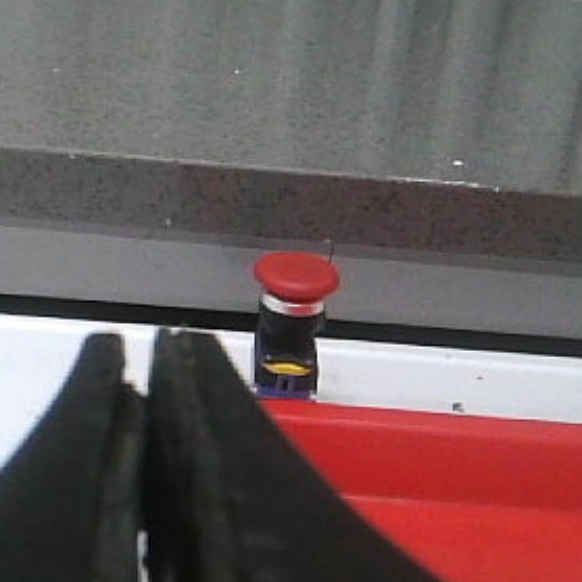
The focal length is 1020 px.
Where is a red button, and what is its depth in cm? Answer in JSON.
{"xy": [291, 276], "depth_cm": 45.4}
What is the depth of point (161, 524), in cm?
9.9
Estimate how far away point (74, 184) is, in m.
0.53
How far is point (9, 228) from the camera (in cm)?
54.6
